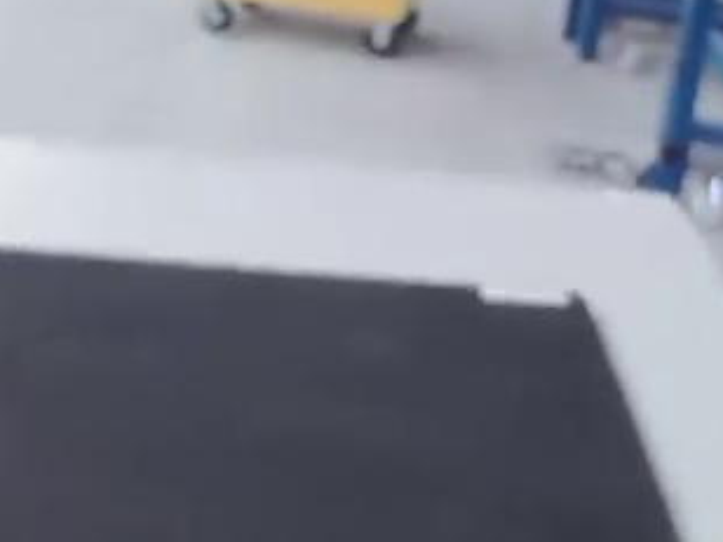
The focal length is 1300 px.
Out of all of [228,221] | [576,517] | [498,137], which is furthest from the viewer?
[498,137]

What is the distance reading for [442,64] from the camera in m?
3.95

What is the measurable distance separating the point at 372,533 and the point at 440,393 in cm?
15.2

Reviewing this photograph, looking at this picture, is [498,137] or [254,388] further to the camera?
[498,137]

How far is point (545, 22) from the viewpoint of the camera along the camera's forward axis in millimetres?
4600

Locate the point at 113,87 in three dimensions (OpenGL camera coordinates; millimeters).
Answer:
(-658, 487, -3384)

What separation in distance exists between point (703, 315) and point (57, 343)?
1.522 feet

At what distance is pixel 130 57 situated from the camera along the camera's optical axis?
3.62 m

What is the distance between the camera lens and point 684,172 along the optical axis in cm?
316.3

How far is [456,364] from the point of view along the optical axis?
0.82 metres

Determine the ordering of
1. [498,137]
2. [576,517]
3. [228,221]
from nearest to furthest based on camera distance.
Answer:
[576,517] → [228,221] → [498,137]

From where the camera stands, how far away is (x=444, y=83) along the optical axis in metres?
3.77

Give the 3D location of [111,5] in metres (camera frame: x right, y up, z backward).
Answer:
(-0.808, 0.861, -4.082)

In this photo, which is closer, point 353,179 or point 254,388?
point 254,388

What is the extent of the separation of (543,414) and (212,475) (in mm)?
211

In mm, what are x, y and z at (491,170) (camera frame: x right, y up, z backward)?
(320, 247, -3175)

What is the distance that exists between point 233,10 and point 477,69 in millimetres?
801

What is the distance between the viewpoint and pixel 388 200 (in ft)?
3.47

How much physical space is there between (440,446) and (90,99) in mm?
2700

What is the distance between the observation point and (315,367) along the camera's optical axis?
795 millimetres

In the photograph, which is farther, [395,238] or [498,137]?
[498,137]

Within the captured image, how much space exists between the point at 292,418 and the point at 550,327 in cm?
22.1

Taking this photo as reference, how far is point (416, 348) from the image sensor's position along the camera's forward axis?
2.730ft
